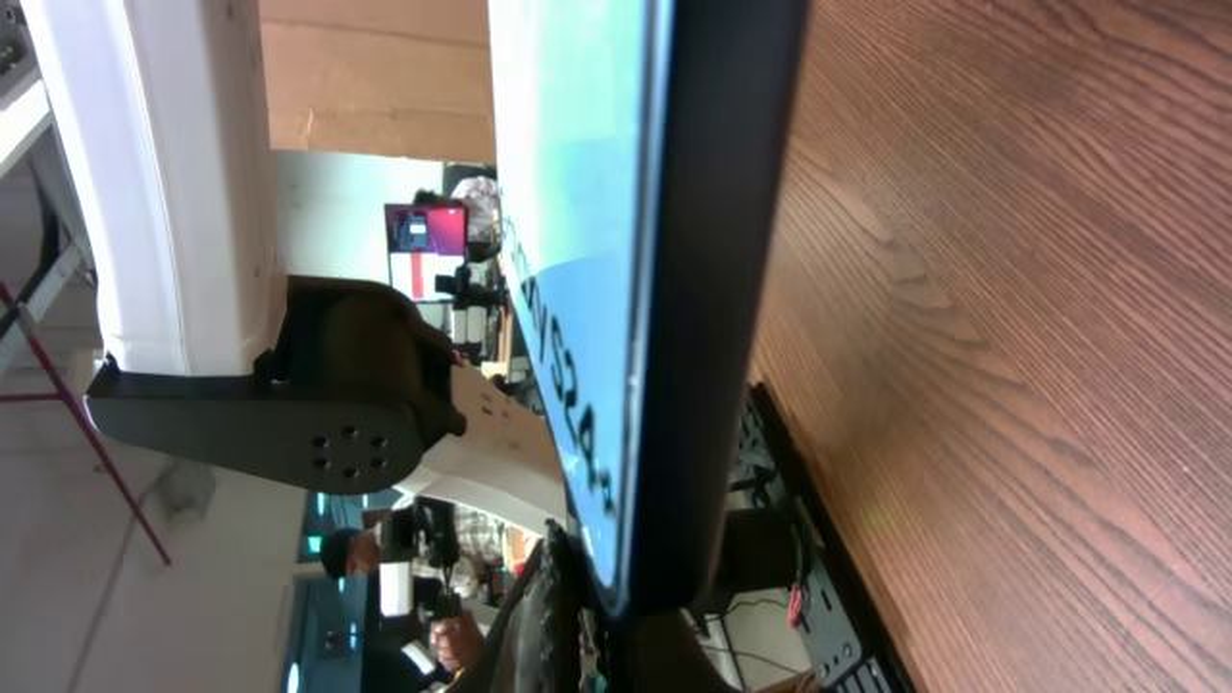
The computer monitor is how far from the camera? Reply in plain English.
The estimated depth of the computer monitor from the camera is 0.050 m.
